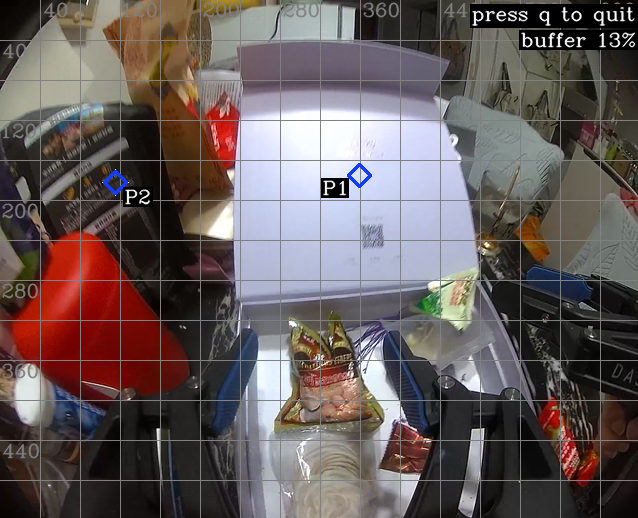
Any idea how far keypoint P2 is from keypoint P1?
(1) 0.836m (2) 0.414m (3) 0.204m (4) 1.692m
3

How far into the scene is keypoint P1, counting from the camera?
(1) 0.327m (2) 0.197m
2

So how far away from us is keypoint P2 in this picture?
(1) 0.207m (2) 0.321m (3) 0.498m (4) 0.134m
4

